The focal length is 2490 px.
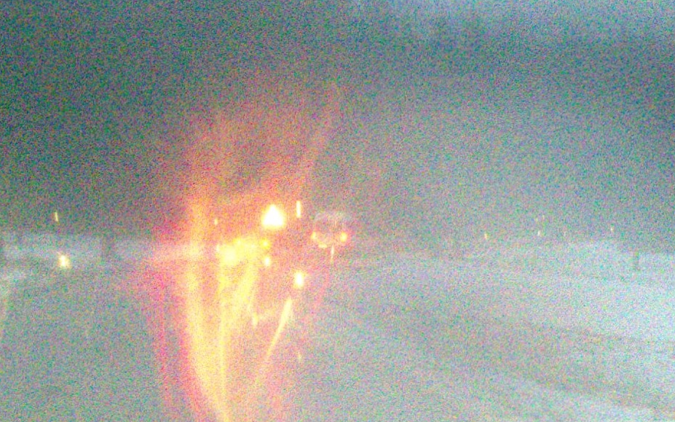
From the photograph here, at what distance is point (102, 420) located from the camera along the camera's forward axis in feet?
66.7

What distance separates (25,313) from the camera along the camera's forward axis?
171ft

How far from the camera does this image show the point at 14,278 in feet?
171

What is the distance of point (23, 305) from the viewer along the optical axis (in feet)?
171

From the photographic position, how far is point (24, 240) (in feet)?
172
